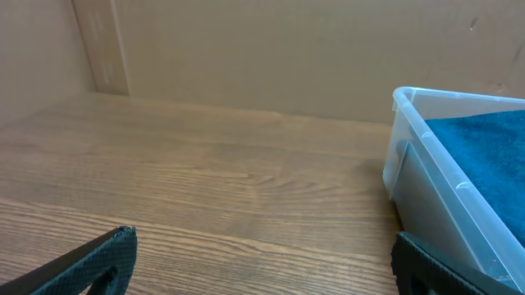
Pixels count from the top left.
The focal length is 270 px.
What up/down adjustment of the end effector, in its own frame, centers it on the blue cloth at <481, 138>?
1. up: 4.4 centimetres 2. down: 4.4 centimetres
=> 2
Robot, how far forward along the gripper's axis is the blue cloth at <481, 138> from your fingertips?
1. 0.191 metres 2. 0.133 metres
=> 1
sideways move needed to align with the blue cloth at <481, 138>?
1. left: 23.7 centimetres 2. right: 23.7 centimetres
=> 2
